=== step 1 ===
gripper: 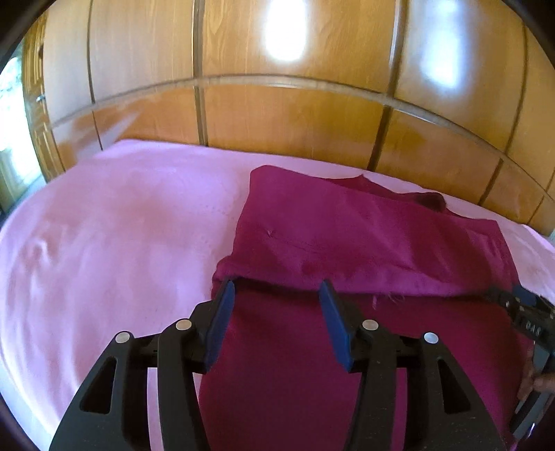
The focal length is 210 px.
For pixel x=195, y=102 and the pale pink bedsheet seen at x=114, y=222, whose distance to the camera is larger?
Between pixel x=195, y=102 and the pale pink bedsheet seen at x=114, y=222, the greater distance from the camera belongs to pixel x=195, y=102.
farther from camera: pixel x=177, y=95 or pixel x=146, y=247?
Of the two, pixel x=177, y=95 and pixel x=146, y=247, the farther is pixel x=177, y=95.
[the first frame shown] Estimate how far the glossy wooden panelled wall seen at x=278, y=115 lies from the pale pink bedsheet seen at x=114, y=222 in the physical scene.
The real-world distance between the pale pink bedsheet seen at x=114, y=222 and the glossy wooden panelled wall seen at x=278, y=115 is approximately 34.6cm.
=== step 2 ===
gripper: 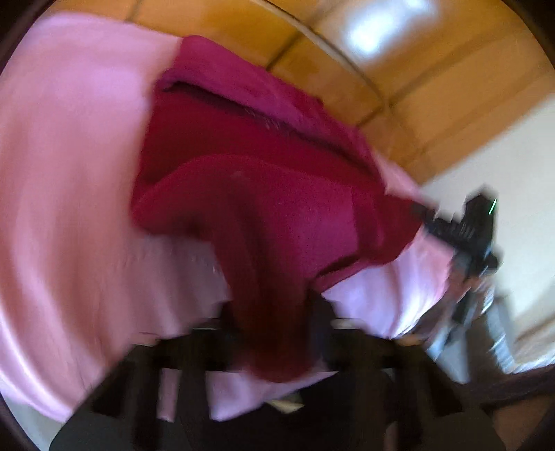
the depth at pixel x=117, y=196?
The estimated depth of pixel x=117, y=196 from the camera is 10.7cm.
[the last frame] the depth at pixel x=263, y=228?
The estimated depth of pixel x=263, y=228 from the camera is 9.0cm.
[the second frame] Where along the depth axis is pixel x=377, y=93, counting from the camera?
Pixel x=377, y=93 appears at a camera distance of 50.2cm.
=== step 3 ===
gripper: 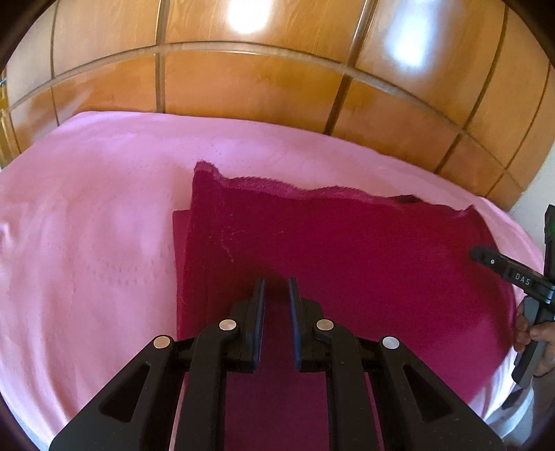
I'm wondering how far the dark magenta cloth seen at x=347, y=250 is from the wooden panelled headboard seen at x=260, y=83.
The segment joining the wooden panelled headboard seen at x=260, y=83 and the dark magenta cloth seen at x=347, y=250 has a length of 37.2cm.
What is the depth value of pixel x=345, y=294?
The depth at pixel x=345, y=294 is 13.9cm.
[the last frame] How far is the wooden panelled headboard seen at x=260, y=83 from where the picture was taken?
By my estimate, the wooden panelled headboard seen at x=260, y=83 is 34.9cm from the camera.
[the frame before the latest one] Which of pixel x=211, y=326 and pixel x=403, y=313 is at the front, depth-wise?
Of pixel x=211, y=326 and pixel x=403, y=313, nearest the camera position is pixel x=211, y=326.
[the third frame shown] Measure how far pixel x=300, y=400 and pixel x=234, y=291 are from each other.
Going straight from pixel x=300, y=400 to pixel x=234, y=291 covers 8.1cm.
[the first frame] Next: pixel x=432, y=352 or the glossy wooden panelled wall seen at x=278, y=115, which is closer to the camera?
The nearer to the camera, of pixel x=432, y=352 and the glossy wooden panelled wall seen at x=278, y=115, is pixel x=432, y=352.
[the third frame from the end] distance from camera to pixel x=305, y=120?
The depth of pixel x=305, y=120 is 38.0cm.
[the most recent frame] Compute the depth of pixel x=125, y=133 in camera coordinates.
Pixel x=125, y=133 appears at a camera distance of 27.1cm.
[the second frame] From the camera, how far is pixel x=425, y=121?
In camera coordinates, pixel x=425, y=121 has a depth of 60.7cm.
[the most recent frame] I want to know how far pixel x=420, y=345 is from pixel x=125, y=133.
A string stretched from pixel x=420, y=345 to pixel x=125, y=133 would measure 48.2cm.
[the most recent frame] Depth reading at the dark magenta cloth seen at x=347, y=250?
By my estimate, the dark magenta cloth seen at x=347, y=250 is 16.1cm from the camera.
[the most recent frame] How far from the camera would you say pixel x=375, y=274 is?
Measured from the camera, pixel x=375, y=274 is 15.4cm away.
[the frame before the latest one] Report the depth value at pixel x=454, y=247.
In camera coordinates, pixel x=454, y=247 has a depth of 23.5cm.
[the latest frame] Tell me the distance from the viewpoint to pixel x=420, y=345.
The picture puts pixel x=420, y=345 at a depth of 12.2cm.
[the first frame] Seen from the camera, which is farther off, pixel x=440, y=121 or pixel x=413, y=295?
Given pixel x=440, y=121 and pixel x=413, y=295, the farther one from the lens is pixel x=440, y=121.
